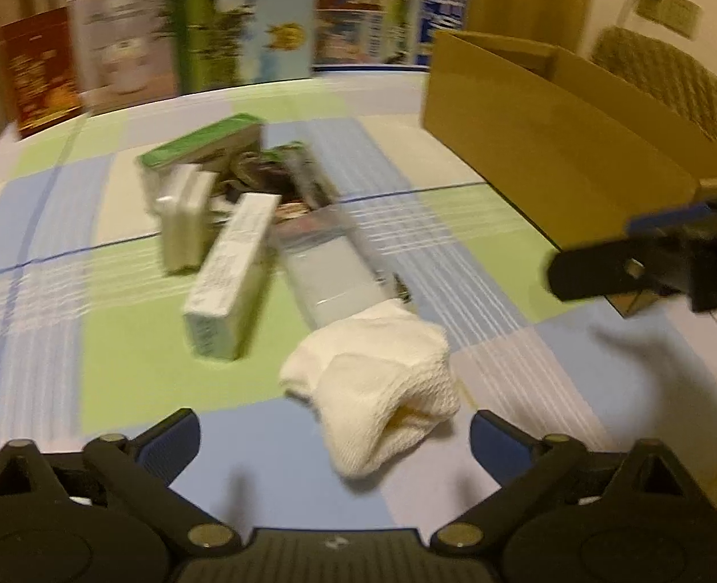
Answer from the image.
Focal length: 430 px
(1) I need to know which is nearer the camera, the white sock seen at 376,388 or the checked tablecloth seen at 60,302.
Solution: white sock
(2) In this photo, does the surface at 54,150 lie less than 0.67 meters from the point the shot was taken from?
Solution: yes
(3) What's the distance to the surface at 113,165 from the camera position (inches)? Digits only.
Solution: 15.7
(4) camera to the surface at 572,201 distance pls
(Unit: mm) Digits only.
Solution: 331
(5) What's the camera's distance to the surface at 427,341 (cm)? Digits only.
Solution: 21.6
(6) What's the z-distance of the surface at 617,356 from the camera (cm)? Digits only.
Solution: 28.5
